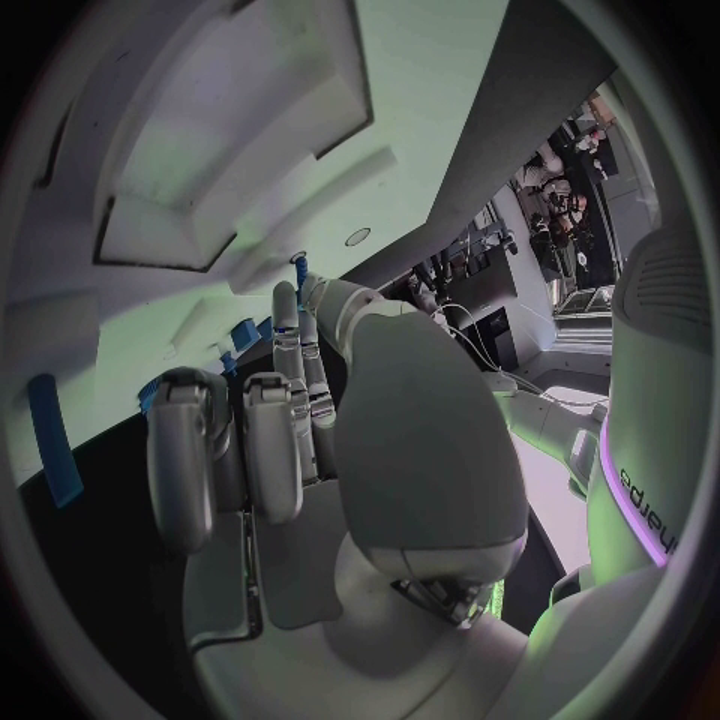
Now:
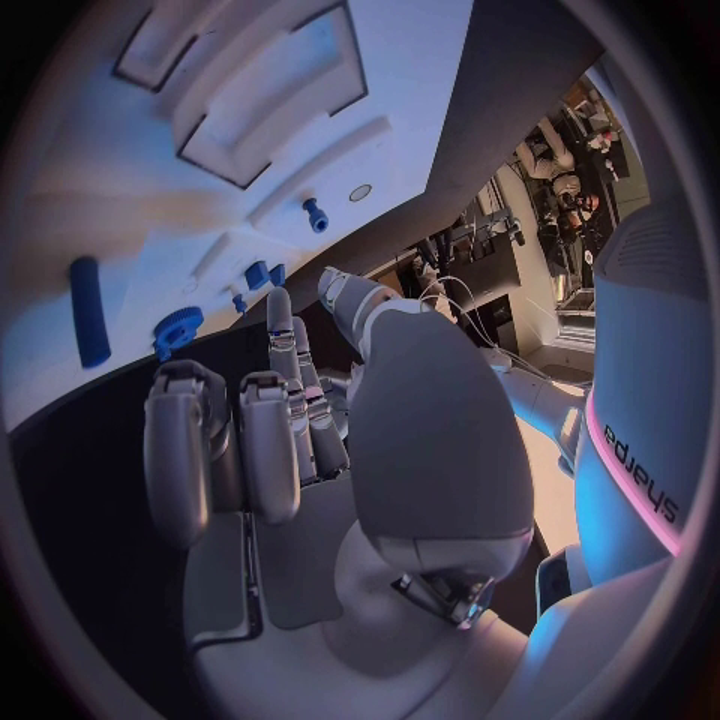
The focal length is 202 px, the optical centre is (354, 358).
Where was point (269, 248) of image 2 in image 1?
[254, 304]
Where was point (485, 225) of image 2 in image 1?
[479, 239]
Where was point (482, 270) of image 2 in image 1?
[478, 285]
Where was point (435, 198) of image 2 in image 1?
[435, 227]
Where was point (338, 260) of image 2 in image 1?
hidden
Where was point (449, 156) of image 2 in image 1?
[453, 184]
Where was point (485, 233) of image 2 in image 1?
[479, 247]
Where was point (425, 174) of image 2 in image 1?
[428, 205]
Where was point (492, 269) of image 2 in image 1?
[488, 282]
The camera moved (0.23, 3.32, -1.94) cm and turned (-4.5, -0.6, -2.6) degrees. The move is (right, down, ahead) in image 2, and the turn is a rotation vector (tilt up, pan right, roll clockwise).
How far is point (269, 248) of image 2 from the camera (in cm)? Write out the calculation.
Same point in image 1: (254, 304)
Lens distortion: too large to triangulate
Estimated depth ~ 17.1 cm
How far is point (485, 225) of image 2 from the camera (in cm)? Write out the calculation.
Same point in image 1: (479, 239)
Lens distortion: too large to triangulate
Estimated depth ~ 111.4 cm
